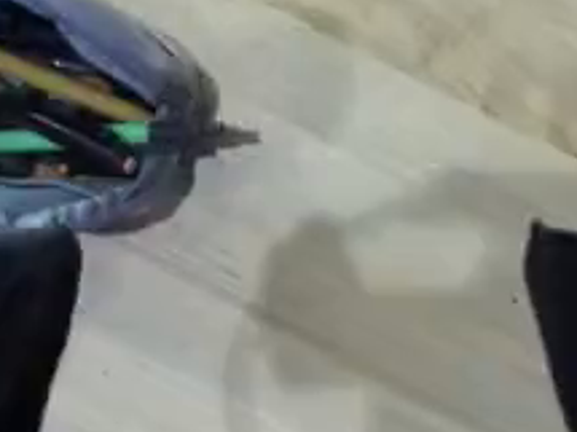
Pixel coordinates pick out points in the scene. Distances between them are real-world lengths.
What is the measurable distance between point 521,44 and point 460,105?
41mm

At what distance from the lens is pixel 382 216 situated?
46.5cm

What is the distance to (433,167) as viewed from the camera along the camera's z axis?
463 mm

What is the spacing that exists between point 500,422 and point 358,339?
7.7 centimetres

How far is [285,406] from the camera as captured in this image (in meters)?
0.47

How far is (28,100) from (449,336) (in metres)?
0.22

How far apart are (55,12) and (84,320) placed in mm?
157

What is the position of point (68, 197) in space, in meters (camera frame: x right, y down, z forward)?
(-0.091, -0.008, 0.407)

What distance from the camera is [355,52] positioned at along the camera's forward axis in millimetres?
465

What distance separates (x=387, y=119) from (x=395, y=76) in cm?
2.1

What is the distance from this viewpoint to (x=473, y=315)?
1.519ft

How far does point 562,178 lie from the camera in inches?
18.07

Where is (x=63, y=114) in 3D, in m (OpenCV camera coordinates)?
(-0.101, -0.046, 0.440)

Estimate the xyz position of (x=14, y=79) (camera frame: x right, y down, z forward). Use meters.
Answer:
(-0.122, -0.061, 0.438)

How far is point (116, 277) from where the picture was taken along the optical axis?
0.47 metres

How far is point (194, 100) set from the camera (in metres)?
0.45

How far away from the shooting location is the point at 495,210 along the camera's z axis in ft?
1.51

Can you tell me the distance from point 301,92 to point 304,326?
0.365 ft
